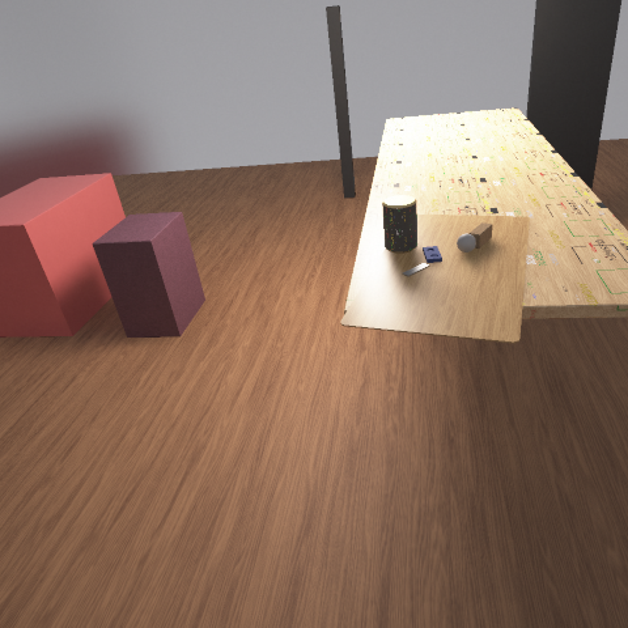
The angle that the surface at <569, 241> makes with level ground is 0°.
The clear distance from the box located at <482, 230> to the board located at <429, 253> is 6.8 cm.
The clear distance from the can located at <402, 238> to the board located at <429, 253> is 1.7 cm.
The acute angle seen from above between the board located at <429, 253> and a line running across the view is 88°.
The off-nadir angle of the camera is 59°.
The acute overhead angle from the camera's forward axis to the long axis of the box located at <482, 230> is 44°.
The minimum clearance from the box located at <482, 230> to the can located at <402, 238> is 11.1 cm.
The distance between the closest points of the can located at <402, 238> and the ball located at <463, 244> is 8.8 cm.
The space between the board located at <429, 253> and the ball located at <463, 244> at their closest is 3.9 cm.
